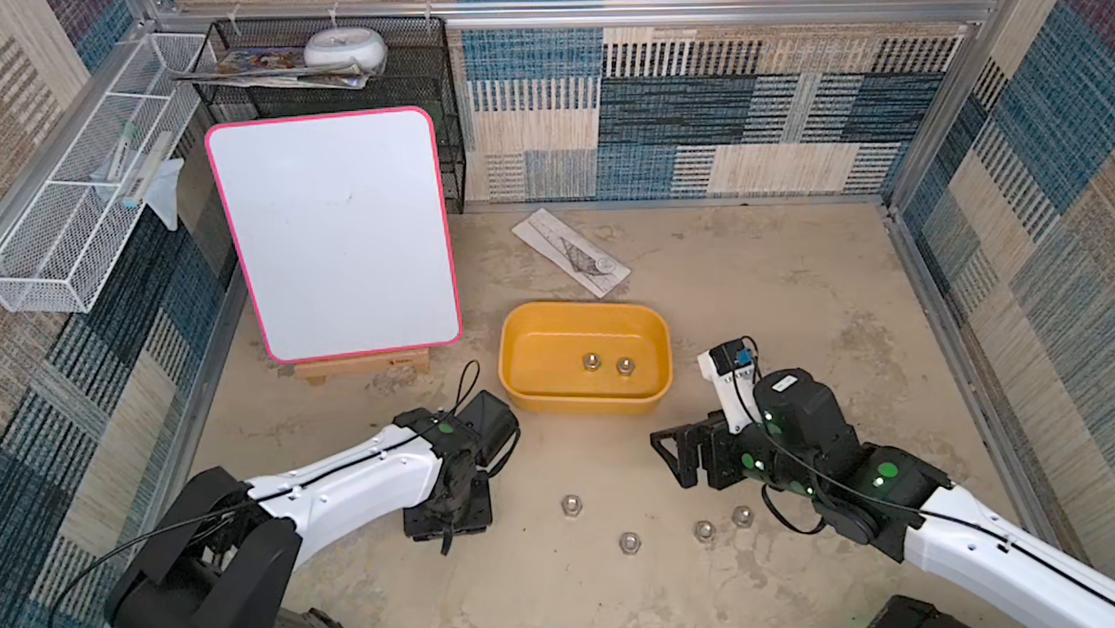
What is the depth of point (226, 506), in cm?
45.6
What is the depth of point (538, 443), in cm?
94.0
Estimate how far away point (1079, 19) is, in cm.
83.2
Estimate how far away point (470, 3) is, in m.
0.956
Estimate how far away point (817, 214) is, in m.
1.225
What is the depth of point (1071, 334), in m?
0.865
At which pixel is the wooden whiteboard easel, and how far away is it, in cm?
(321, 372), 99.1 cm
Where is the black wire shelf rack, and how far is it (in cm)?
(417, 42), 92.6 cm
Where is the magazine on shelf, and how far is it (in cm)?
(262, 66), 93.1 cm
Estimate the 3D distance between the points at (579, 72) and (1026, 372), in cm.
78.4
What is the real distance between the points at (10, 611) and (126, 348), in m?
0.319
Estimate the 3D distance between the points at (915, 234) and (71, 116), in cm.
130.3
